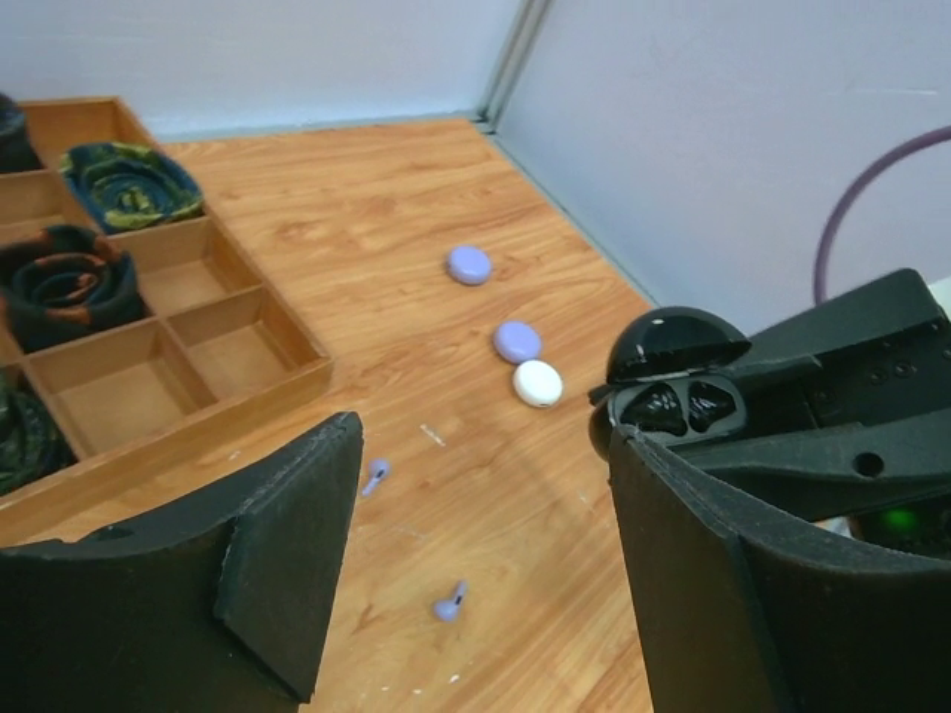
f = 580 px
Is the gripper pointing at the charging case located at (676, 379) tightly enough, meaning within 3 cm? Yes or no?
no
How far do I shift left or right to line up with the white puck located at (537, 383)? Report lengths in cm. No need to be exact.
4 right
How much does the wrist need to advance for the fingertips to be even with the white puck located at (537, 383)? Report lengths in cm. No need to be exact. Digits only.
26
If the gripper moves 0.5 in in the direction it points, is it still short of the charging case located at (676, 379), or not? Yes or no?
yes
